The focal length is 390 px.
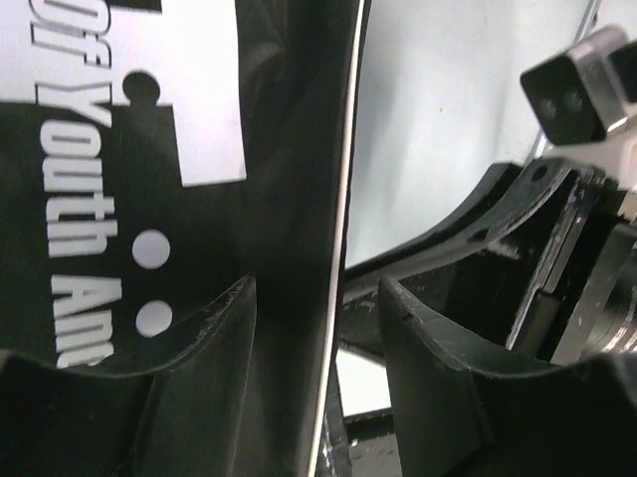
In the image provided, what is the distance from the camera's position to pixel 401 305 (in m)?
0.114

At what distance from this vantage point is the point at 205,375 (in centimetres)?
8.6

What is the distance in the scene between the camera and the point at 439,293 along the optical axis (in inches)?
6.36

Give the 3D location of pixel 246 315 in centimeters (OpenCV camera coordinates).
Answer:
(-2.4, 2.6, 13.0)

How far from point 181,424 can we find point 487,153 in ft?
1.076

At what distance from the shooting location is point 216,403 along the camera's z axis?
9.5 centimetres

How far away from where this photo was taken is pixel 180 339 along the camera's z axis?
0.089 m

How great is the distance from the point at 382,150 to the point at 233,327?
0.640 feet

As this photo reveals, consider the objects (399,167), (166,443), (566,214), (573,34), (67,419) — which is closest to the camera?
(67,419)

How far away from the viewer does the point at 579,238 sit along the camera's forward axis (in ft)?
0.479

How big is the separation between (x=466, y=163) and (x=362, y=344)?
21.0 cm

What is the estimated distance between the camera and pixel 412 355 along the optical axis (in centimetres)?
9.9

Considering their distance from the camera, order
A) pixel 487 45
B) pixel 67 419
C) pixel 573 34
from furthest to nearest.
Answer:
pixel 573 34, pixel 487 45, pixel 67 419

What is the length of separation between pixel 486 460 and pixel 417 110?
0.261 metres

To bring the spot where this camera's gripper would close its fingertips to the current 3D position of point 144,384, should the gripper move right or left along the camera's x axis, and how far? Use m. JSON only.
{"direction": "left", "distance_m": 0.024}

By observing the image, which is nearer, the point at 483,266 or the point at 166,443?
the point at 166,443

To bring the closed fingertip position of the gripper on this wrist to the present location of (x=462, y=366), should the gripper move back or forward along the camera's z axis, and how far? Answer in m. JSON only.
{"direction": "back", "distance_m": 0.081}

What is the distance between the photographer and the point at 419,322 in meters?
0.099

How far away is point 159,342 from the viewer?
0.287 ft

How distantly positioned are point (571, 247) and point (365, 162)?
14.7 cm

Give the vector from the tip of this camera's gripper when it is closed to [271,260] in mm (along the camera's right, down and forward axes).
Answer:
(-17, -9, 2)

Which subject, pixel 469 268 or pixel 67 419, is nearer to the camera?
pixel 67 419

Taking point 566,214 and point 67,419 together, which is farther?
point 566,214

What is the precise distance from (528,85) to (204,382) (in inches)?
7.85

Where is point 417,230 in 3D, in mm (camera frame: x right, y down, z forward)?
(76, -6, 300)

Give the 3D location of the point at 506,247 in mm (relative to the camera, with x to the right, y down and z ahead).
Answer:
(75, 4, 156)

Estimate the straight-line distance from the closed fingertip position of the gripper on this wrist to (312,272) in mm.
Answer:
4
